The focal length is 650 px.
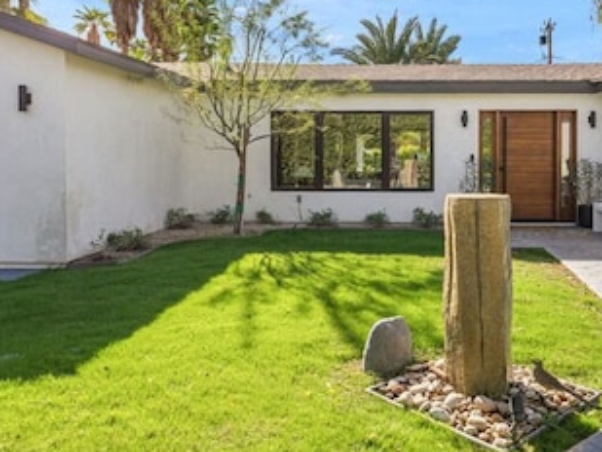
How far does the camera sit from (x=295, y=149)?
13.6 m

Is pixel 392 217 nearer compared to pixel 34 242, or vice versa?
pixel 34 242

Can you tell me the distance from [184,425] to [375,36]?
27366 millimetres

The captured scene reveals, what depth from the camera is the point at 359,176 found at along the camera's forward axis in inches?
529

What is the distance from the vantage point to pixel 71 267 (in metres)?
9.47

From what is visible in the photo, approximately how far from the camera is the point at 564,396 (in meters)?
4.36

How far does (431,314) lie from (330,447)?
110 inches

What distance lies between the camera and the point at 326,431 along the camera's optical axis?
3.97m

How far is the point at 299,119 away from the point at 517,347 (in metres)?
8.35

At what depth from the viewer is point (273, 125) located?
13.2 m

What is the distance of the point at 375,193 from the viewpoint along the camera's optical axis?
13.4m

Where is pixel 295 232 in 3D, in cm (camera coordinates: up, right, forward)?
(-10, -7, 1228)

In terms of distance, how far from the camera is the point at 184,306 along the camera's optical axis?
22.7 feet

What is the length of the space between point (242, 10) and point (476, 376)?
906 cm

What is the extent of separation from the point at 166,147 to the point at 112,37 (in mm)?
18862

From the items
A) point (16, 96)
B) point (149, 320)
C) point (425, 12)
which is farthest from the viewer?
point (425, 12)

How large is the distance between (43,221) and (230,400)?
600 cm

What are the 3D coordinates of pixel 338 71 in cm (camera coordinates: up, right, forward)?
(362, 89, 1477)

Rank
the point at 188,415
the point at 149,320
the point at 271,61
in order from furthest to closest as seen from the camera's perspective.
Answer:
the point at 271,61 → the point at 149,320 → the point at 188,415

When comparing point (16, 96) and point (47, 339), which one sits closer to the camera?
point (47, 339)

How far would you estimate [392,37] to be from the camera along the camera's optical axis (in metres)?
29.0

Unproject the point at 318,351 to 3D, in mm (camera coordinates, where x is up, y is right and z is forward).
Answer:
(-1005, 163, 5371)

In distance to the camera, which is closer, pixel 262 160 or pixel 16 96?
pixel 16 96
